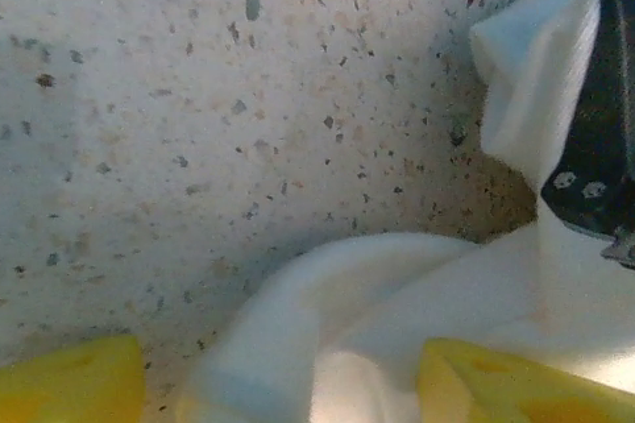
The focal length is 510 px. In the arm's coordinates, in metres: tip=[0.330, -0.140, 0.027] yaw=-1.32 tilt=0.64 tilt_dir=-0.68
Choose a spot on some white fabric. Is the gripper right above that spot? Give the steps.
White fabric: pixel (301, 402)
Where the gripper would land: (279, 362)
Offset right in the picture ≈ -0.003 m
Offset up in the picture ≈ -0.001 m
Picture right, in the arm's axes = (cos(yaw), sin(yaw)) = (cos(-1.32), sin(-1.32)) = (0.248, -0.969)
Picture up, in the arm's axes = (-sin(yaw), cos(yaw)) = (0.969, 0.248)
Move = offset right · picture right + offset up · picture up = -0.003 · (0.248, -0.969) + (-0.001) · (0.969, 0.248) = (-0.002, 0.003) m
New position = tip + move = (0.330, -0.140) + (-0.002, 0.003) = (0.328, -0.137) m
Distance to move = √((-0.002)² + 0.003²) = 0.004 m
Lined up (within 0.02 m)? 0.004 < 0.02, so yes
